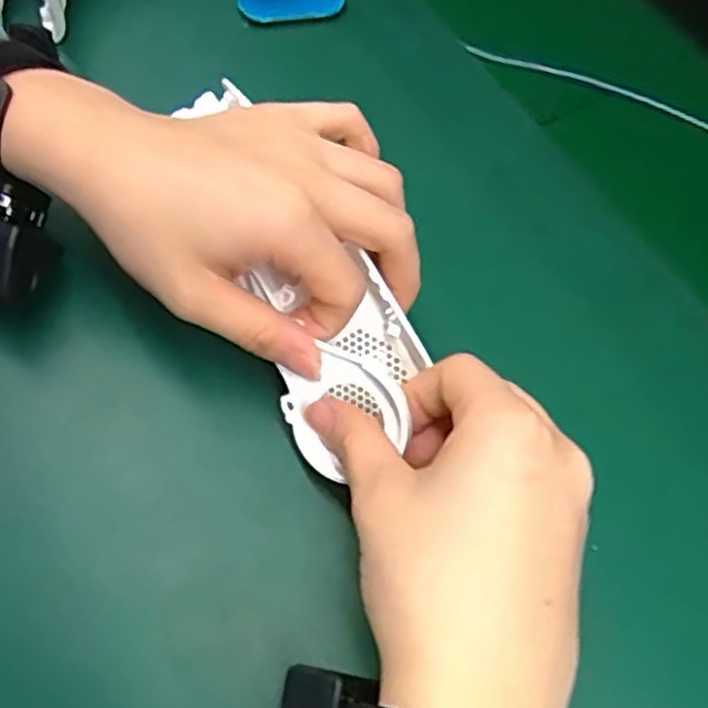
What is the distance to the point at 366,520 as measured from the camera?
0.237 metres

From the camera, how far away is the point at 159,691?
0.878 ft

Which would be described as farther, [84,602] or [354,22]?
[354,22]

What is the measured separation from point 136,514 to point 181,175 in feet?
0.437

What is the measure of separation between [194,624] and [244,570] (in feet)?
0.084

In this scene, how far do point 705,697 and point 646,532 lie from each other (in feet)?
0.190

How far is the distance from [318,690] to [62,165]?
19.5cm

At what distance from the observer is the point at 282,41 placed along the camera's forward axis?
1.338 ft

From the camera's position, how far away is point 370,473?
248 millimetres

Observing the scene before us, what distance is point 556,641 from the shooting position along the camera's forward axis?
0.700 feet

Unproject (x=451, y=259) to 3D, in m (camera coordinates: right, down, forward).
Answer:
(0.048, -0.047, 0.372)

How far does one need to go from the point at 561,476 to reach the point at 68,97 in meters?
0.212

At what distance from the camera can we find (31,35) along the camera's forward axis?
0.910 feet

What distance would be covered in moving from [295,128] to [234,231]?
54 mm

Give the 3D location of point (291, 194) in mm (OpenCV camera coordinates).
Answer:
(-22, -56, 255)

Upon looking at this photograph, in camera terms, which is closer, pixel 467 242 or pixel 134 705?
pixel 134 705

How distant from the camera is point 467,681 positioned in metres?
0.200

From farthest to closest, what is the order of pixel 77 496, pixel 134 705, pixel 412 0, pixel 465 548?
pixel 412 0 > pixel 77 496 > pixel 134 705 > pixel 465 548

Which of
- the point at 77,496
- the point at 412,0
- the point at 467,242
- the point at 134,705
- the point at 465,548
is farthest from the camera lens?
the point at 412,0

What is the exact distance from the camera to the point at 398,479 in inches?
9.45

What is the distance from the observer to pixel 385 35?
1.344 ft

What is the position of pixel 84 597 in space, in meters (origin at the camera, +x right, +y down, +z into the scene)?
(-0.101, 0.090, 0.280)

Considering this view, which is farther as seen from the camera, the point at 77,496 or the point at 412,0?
the point at 412,0
